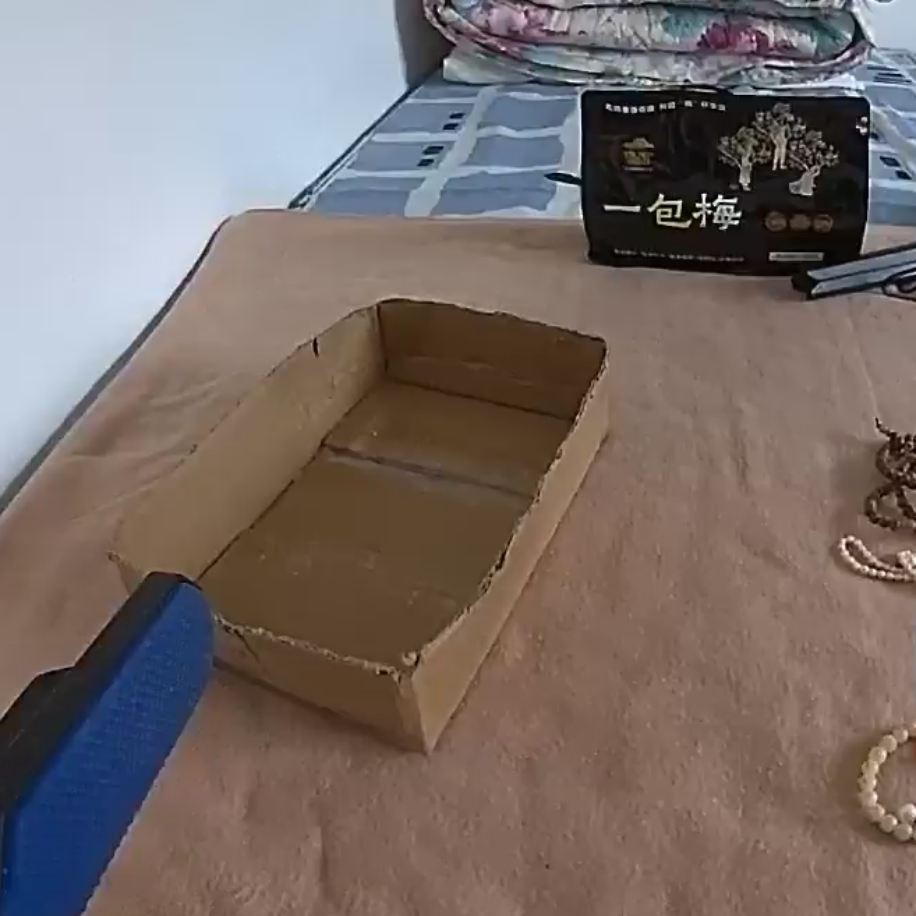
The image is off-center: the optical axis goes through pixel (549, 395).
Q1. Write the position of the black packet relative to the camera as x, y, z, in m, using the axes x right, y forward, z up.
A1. (0.137, 0.680, 0.132)

